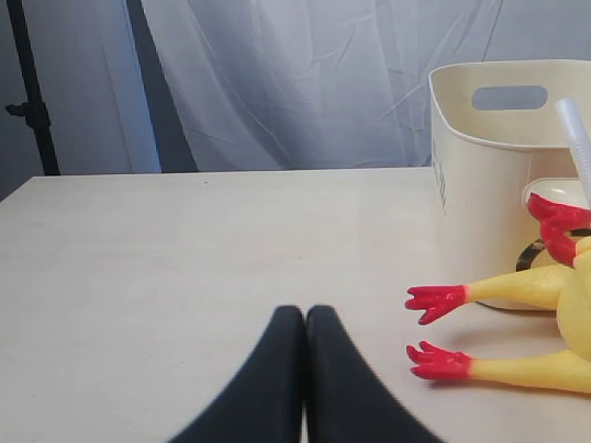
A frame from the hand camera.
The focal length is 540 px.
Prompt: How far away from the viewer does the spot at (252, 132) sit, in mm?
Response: 928

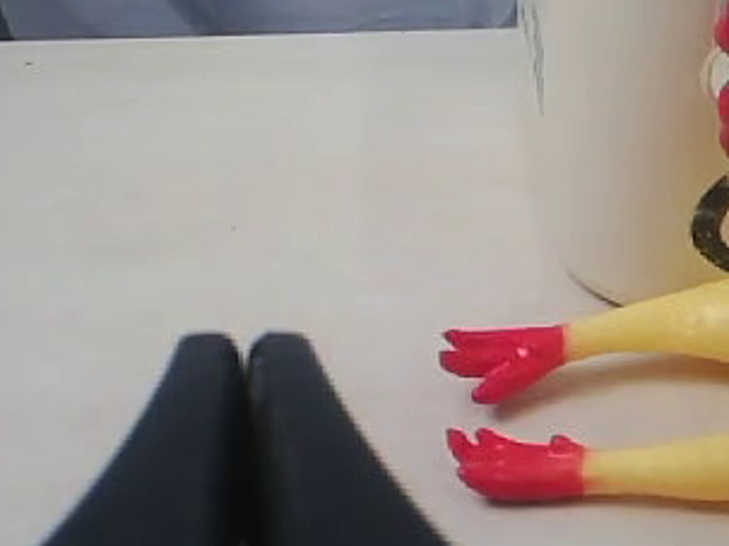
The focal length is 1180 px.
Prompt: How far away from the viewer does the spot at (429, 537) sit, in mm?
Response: 85

